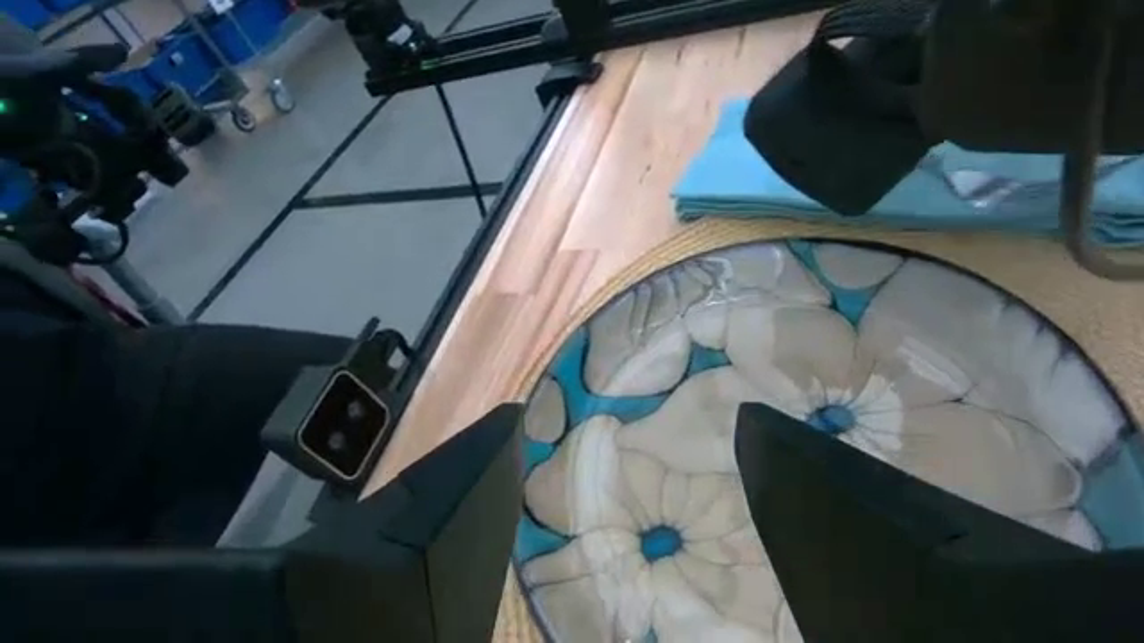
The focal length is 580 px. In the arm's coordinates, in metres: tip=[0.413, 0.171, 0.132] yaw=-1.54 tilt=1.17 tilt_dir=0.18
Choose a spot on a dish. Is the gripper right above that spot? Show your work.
Dish: pixel (774, 358)
Going straight down, the gripper lands at: (725, 628)
Gap right in the image ≈ 0.040 m
Gap up in the image ≈ 0.105 m
Image right, in the arm's axes = (cos(yaw), sin(yaw)) = (cos(-1.54), sin(-1.54)) = (0.031, -1.000)
Image up, in the arm's axes = (-sin(yaw), cos(yaw)) = (1.000, 0.031)
Move = gap right × image right + gap up × image up = 0.040 × (0.031, -1.000) + 0.105 × (1.000, 0.031) = (0.106, -0.037) m
Target = tip + move = (0.413, 0.171) + (0.106, -0.037) = (0.519, 0.134) m
Distance to move = √(0.106² + (-0.037)²) = 0.112 m
Lined up (within 0.02 m)? 0.112 ≥ 0.02, so no
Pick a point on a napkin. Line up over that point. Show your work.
Napkin: pixel (730, 174)
Going straight down, the gripper lands at: (725, 628)
Gap right in the image ≈ 0.047 m
Gap up in the image ≈ 0.235 m
Image right, in the arm's axes = (cos(yaw), sin(yaw)) = (cos(-1.54), sin(-1.54)) = (0.031, -1.000)
Image up, in the arm's axes = (-sin(yaw), cos(yaw)) = (1.000, 0.031)
Move = gap right × image right + gap up × image up = 0.047 × (0.031, -1.000) + 0.235 × (1.000, 0.031) = (0.236, -0.040) m
Target = tip + move = (0.413, 0.171) + (0.236, -0.040) = (0.649, 0.131) m
Distance to move = √(0.236² + (-0.040)²) = 0.239 m
Lined up before the move (within 0.02 m)? 0.239 ≥ 0.02, so no
